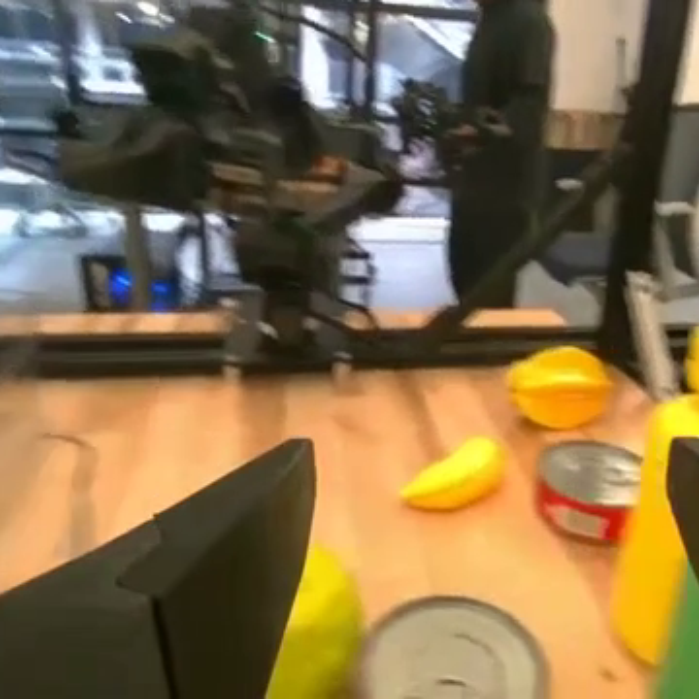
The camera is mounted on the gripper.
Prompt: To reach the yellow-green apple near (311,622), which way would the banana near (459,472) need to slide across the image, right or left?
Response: left

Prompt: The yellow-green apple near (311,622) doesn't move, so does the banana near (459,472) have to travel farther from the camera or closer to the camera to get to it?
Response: closer

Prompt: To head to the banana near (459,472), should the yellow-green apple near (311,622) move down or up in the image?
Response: up

